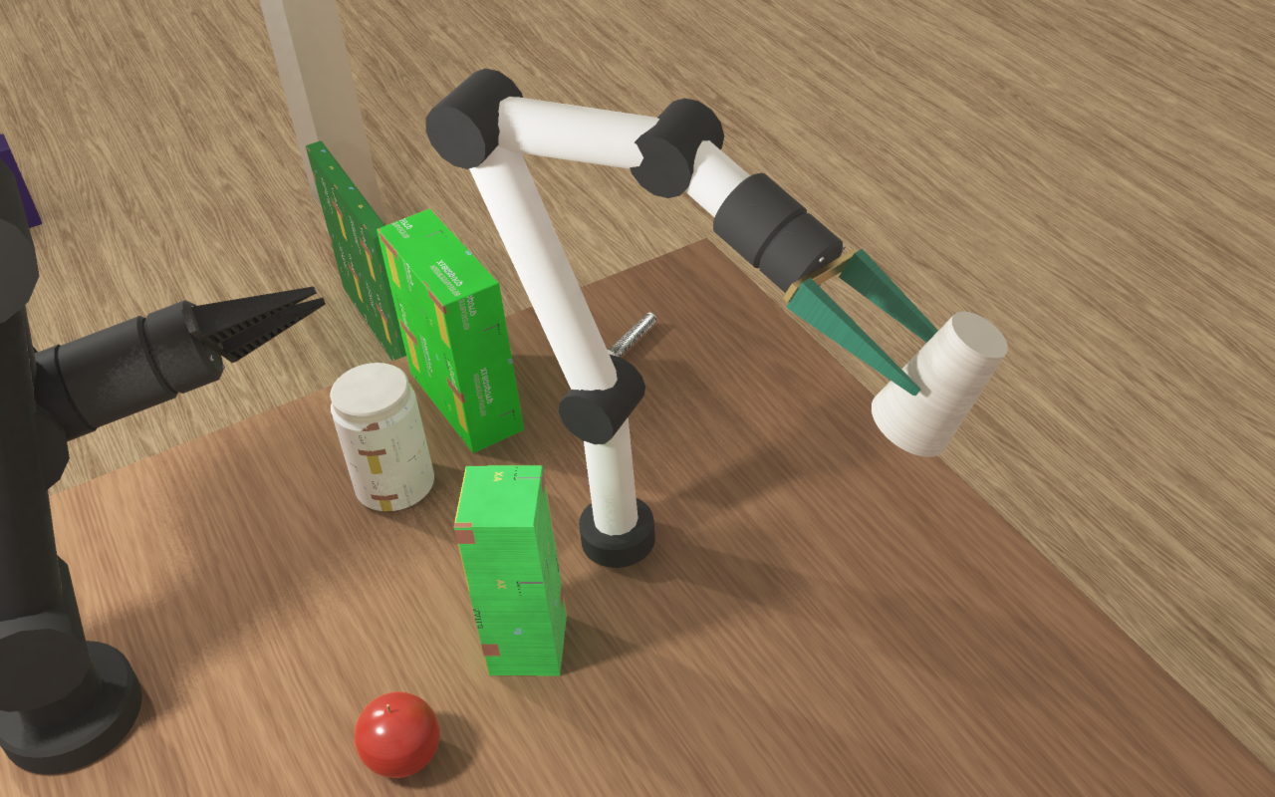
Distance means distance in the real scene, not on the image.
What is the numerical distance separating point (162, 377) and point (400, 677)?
38.0 centimetres

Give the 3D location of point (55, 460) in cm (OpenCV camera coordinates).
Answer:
(-46.6, 5.0, 109.9)

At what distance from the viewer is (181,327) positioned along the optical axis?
1.094m

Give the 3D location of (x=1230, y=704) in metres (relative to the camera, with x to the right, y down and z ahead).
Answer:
(0.932, 0.481, 2.156)

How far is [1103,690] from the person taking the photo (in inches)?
48.85

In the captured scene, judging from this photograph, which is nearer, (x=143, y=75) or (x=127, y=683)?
(x=127, y=683)

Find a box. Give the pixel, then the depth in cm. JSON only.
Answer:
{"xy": [512, 569], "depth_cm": 118.9}

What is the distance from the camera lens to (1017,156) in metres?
3.310

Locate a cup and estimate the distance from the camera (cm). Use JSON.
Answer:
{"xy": [941, 385], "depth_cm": 102.7}

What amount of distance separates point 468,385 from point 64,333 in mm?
1937

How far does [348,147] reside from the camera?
10.184ft

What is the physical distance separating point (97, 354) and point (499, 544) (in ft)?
1.176

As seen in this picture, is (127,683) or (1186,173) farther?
(1186,173)

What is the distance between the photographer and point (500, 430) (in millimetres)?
1522

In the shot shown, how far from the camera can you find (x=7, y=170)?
3.286 feet

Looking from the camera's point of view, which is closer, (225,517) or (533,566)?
(533,566)

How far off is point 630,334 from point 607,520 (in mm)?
332

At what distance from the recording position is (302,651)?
1.334 meters

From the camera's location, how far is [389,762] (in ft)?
3.877
